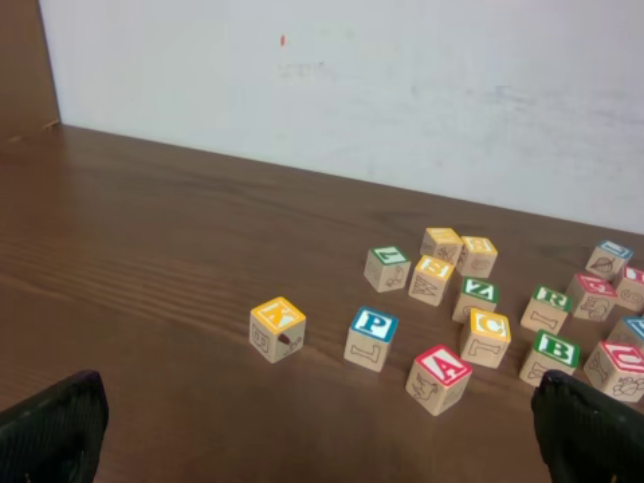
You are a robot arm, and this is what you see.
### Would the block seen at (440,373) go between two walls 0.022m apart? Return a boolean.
false

